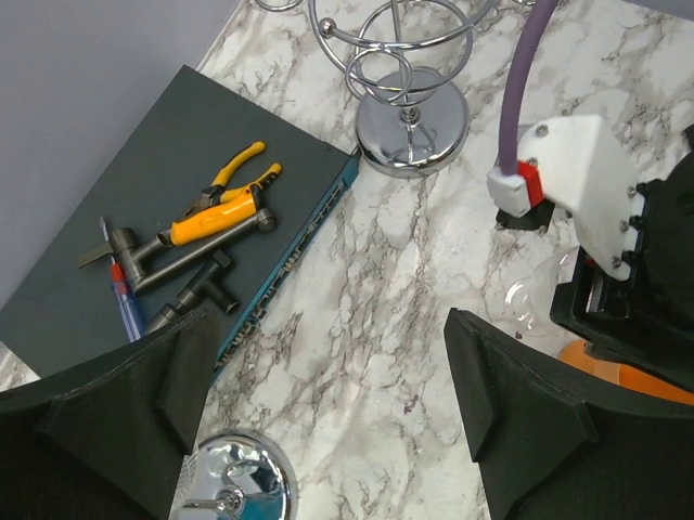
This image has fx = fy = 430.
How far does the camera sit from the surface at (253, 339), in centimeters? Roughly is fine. 53 centimeters
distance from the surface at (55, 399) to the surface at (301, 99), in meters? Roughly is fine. 0.58 meters
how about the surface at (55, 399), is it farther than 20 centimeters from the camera no
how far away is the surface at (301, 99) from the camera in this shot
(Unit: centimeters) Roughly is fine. 59 centimeters
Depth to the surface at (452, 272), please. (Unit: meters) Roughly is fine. 0.51 meters
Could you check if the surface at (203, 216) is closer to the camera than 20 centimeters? no
